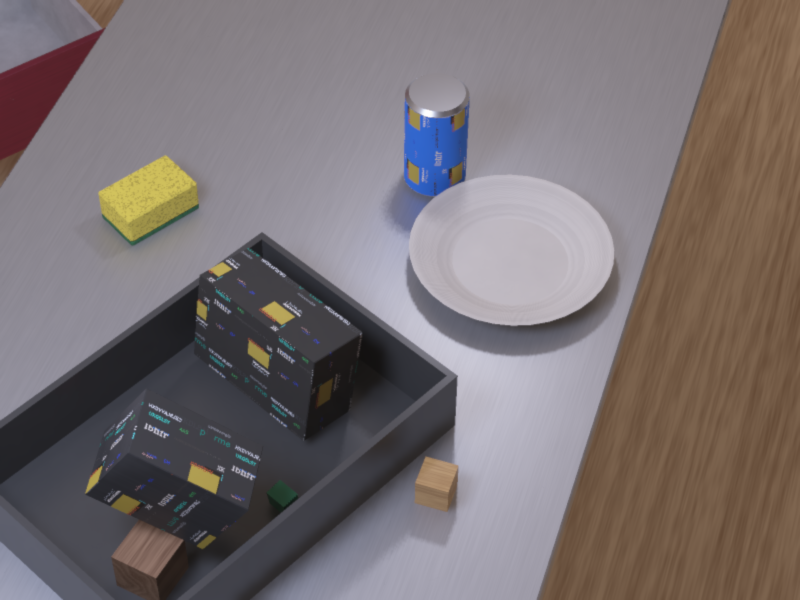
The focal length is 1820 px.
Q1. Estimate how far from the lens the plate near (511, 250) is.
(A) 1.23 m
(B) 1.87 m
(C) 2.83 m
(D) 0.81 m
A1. B

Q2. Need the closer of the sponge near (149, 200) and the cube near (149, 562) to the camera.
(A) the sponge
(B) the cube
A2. B

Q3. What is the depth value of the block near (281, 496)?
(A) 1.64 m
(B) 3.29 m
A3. A

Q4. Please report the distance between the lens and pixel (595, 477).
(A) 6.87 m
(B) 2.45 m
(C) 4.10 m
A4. B

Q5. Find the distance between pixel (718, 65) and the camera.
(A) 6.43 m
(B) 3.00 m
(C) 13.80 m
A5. B

